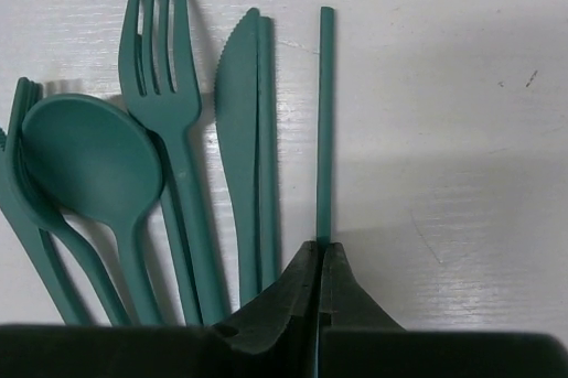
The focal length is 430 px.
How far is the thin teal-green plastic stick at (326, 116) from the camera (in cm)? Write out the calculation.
Real span ≈ 7.6 cm
Edges: (324, 241), (328, 7)
Span in the image = √((328 − 324)² + (241 − 7)²) = 234 px
Distance from the camera = focal length × real span / span in the image = 430 × 7.6 / 234 = 14.0 cm
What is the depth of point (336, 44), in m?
0.138
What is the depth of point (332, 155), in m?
0.145
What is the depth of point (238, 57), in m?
0.137
